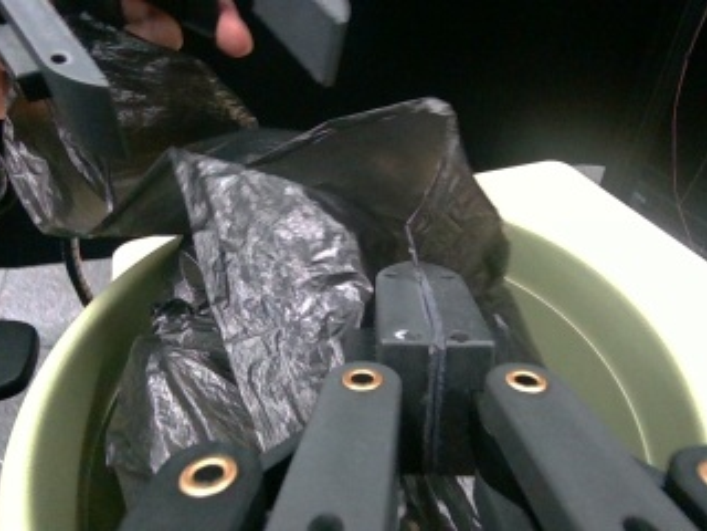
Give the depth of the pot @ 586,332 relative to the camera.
20.5 cm
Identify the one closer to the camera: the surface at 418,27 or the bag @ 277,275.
the bag @ 277,275
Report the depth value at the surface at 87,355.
17.2 cm
